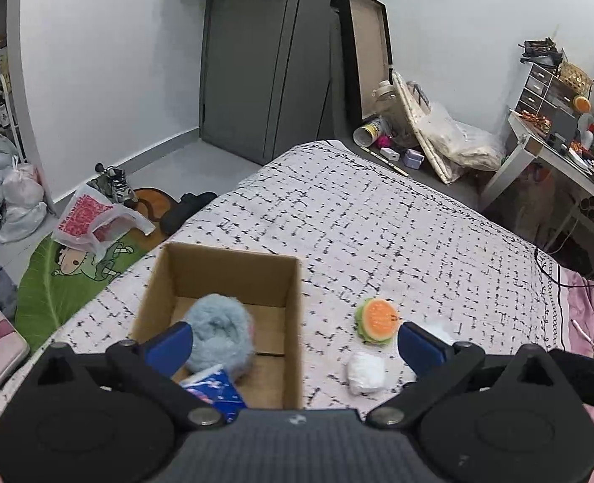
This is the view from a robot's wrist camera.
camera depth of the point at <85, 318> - 32.6 centimetres
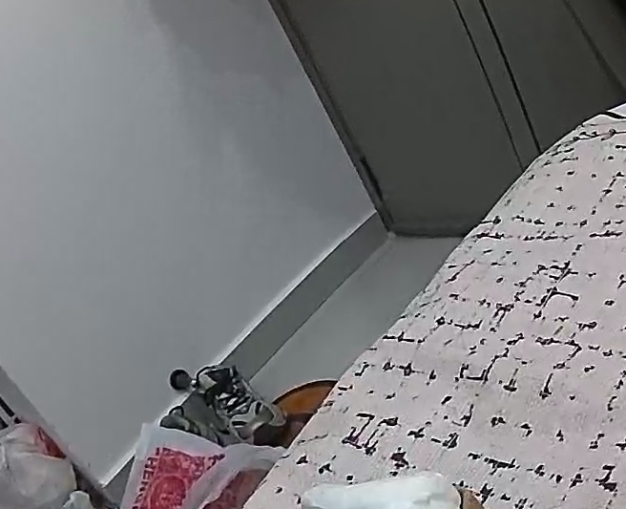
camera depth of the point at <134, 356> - 137.6 centimetres
